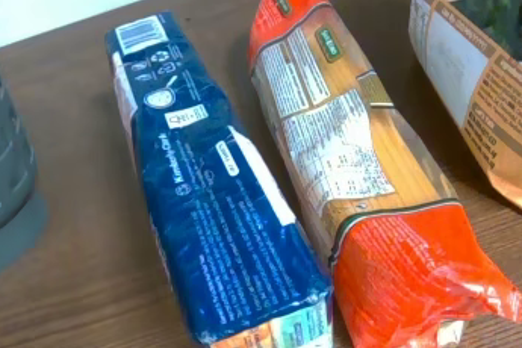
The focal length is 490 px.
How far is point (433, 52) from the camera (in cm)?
29.9
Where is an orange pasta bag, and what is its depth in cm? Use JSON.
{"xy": [365, 201], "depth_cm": 22.6}
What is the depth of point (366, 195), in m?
0.229
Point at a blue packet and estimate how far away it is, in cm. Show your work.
Pixel: (215, 230)
Edges: (156, 233), (277, 186)
Size in the image = sqrt((277 - 156)^2 + (233 - 186)^2) = 130 px
Real size: about 5.7 cm
Distance from the camera = focal length * real size / size in the image = 490 * 5.7 / 130 = 21.5 cm
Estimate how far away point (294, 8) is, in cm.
33.9
